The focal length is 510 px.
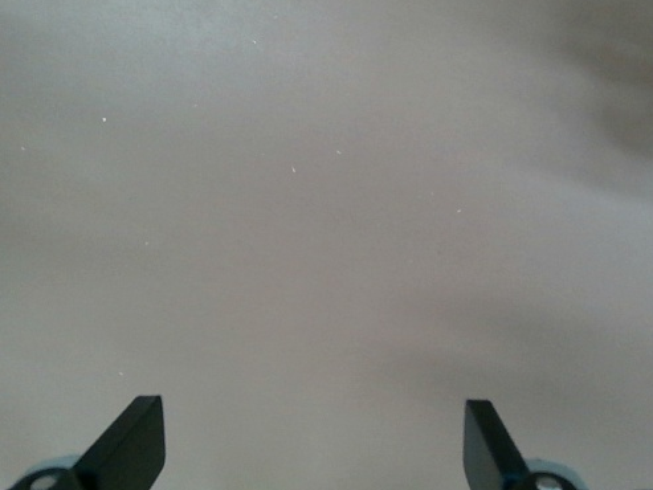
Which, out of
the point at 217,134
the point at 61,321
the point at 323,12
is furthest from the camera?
the point at 61,321

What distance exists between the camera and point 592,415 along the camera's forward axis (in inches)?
24.33

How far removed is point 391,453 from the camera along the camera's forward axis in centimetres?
65.2

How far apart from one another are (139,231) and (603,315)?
556 millimetres

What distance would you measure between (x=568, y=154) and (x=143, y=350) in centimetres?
55.5

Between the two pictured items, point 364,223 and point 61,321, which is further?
point 61,321

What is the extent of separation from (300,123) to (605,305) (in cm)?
41.3

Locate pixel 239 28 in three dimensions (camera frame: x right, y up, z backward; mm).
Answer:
(-95, 236, -553)

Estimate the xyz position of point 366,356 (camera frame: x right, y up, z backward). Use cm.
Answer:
(4.9, -13.5, -62.6)

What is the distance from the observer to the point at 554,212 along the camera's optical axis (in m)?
0.568

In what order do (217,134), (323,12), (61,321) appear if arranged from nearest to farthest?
(323,12)
(217,134)
(61,321)

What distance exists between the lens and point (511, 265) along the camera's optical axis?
1.920 feet

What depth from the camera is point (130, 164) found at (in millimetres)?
597

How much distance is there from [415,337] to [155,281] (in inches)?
12.53

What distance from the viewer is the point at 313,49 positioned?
0.551 meters

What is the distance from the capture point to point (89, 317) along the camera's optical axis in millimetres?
645

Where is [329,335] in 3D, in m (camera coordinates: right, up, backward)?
(0.004, -0.109, -0.624)

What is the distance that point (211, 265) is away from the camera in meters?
0.616

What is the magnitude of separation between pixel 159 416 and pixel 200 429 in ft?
1.785

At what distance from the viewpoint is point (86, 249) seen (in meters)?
0.625

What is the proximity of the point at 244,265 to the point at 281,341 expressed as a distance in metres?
0.103

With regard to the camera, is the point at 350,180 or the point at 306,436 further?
the point at 306,436

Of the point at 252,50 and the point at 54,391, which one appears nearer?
the point at 252,50
